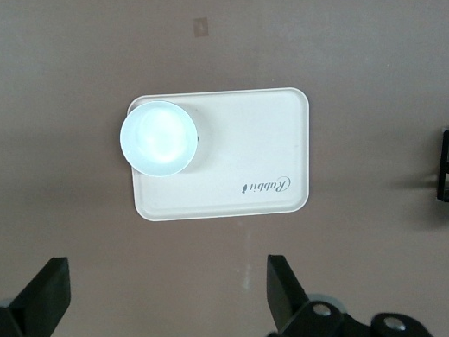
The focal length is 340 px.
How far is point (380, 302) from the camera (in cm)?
63.6
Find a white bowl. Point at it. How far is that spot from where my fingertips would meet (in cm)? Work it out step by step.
Where the fingertips would meet: at (169, 262), depth ~ 16.4 cm
White bowl: at (160, 136), depth ~ 55.1 cm
Ahead = object depth - fingertip depth = 55.1 - 16.4 = 38.7 cm
Right of the fingertips ~ -4.0 cm
Down from the fingertips ~ -6.1 cm
Total distance = sqrt(ahead**2 + right**2 + down**2) = sqrt(38.7**2 + (-4.0)**2 + (-6.1)**2) = 39.4 cm
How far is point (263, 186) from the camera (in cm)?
58.9
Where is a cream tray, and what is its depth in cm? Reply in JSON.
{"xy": [257, 140], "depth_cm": 57.7}
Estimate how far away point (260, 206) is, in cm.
59.5
